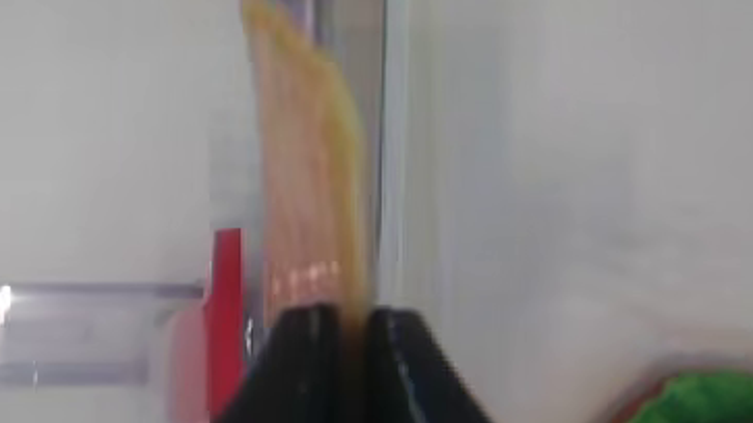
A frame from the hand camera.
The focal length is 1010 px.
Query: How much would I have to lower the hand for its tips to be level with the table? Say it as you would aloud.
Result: two hundred thirty-seven millimetres
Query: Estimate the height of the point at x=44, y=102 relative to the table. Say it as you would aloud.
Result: zero millimetres
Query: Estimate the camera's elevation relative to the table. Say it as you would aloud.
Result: three hundred fifty-six millimetres
